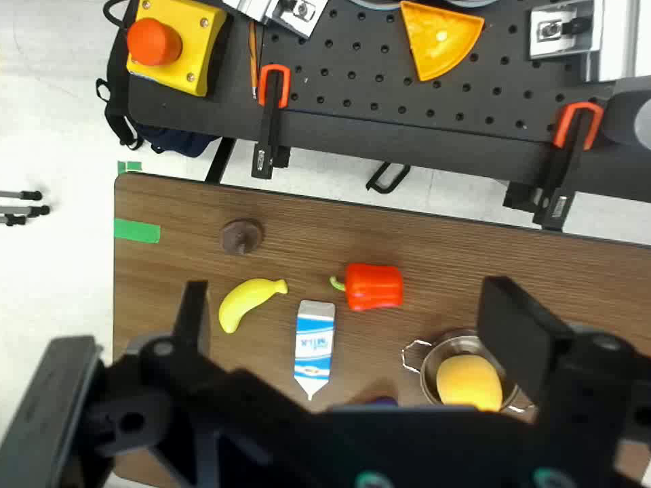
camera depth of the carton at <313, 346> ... 21.5 in
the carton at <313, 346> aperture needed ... 1.7 in
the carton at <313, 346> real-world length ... 4.4 in
